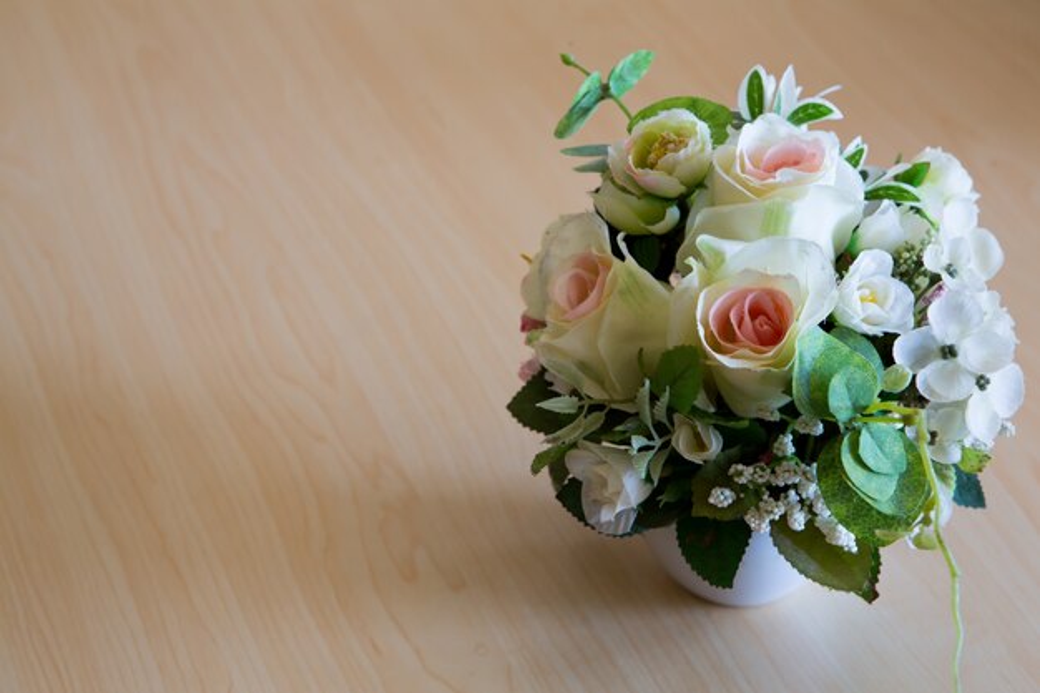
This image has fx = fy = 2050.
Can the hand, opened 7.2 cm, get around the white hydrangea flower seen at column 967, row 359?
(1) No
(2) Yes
2
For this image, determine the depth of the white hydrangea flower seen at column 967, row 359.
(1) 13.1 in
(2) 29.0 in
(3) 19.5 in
2
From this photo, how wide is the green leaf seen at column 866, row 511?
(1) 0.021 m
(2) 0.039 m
2
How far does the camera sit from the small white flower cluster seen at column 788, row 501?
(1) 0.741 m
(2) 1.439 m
1
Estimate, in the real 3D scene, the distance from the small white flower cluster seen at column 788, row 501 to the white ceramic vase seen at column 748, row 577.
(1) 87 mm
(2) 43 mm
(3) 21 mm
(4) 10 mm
1
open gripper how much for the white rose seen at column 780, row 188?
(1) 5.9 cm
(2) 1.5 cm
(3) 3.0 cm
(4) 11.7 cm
1
